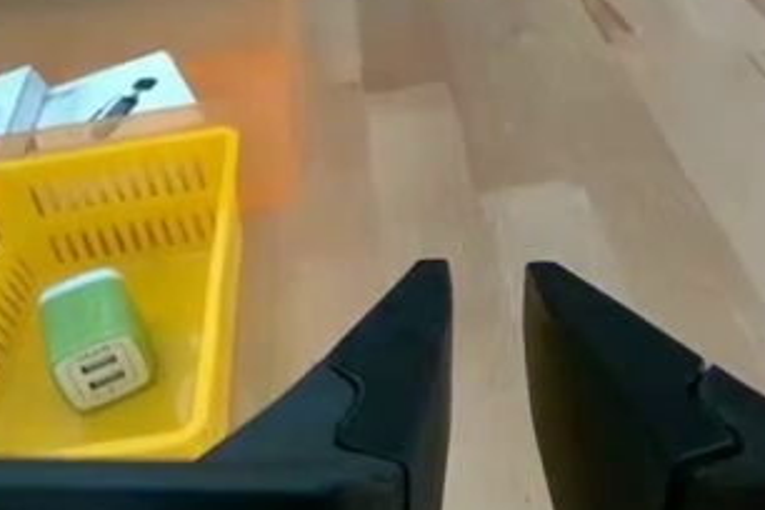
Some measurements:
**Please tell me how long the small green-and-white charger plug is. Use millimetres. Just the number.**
46

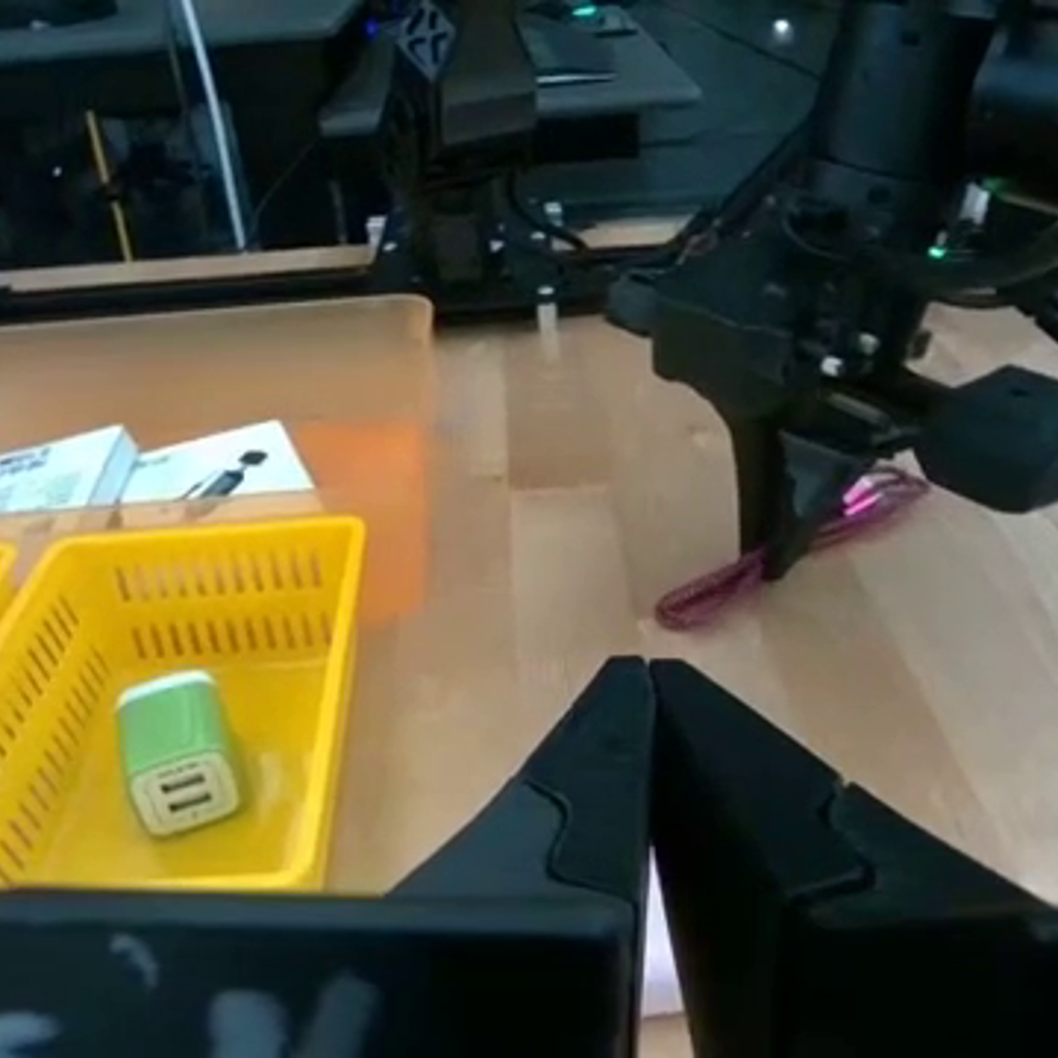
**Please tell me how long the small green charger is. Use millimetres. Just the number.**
46

